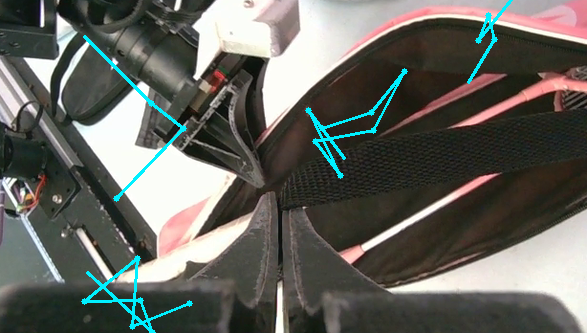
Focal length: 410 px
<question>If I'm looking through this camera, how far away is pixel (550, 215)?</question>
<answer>about 35.7 cm</answer>
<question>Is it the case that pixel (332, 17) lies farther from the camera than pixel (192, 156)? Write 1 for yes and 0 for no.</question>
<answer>1</answer>
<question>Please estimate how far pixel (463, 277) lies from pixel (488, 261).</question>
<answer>about 2.8 cm</answer>
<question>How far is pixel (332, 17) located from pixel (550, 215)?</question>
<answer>about 32.7 cm</answer>
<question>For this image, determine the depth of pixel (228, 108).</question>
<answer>about 29.8 cm</answer>
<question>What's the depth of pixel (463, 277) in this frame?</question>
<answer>about 41.7 cm</answer>
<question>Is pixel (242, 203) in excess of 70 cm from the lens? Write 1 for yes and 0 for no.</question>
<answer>0</answer>
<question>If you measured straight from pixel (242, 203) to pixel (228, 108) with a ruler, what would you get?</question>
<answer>about 11.0 cm</answer>
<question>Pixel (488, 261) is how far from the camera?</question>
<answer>about 41.1 cm</answer>
